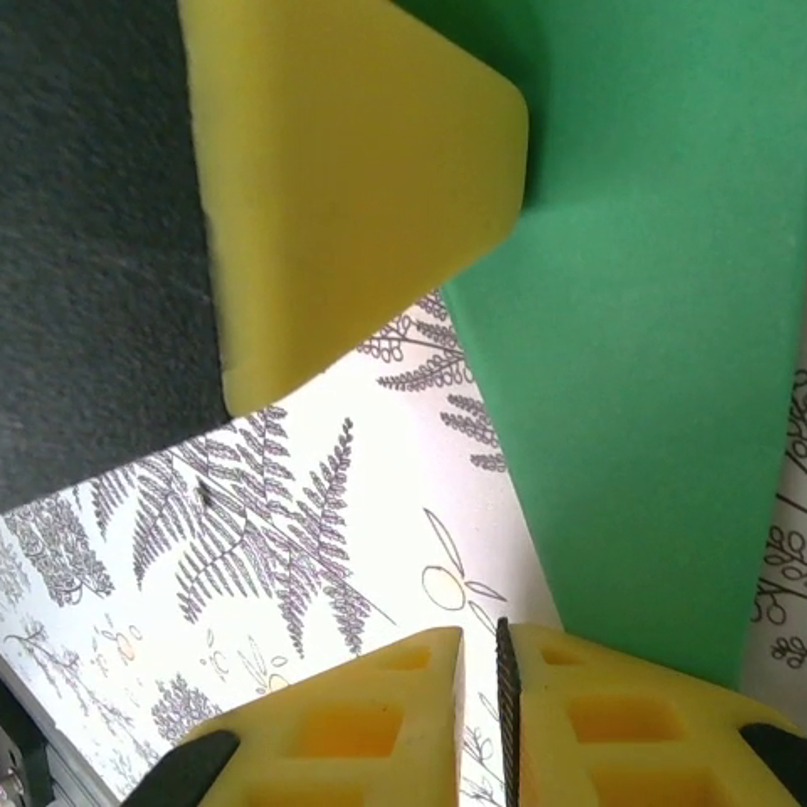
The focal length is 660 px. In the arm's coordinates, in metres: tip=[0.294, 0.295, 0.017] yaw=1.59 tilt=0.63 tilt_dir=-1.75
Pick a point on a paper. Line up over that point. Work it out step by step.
Paper: at (656, 337)
Where the gripper would land: (511, 628)
Error right in the image ≈ 0.020 m
Error up in the image ≈ 0.049 m
Image right, in the arm's axes = (cos(yaw), sin(yaw)) = (cos(1.59), sin(1.59)) = (-0.019, 1.000)
Image up, in the arm's axes = (-sin(yaw), cos(yaw)) = (-1.000, -0.019)
Move = error right × image right + error up × image up = 0.020 × (-0.019, 1.000) + 0.049 × (-1.000, -0.019) = (-0.049, 0.019) m
Goal = tip + move = (0.294, 0.295) + (-0.049, 0.019) = (0.245, 0.314) m
Distance to move = √((-0.049)² + 0.019²) = 0.053 m
Lined up already (within 0.02 m)? 0.053 ≥ 0.02, so no
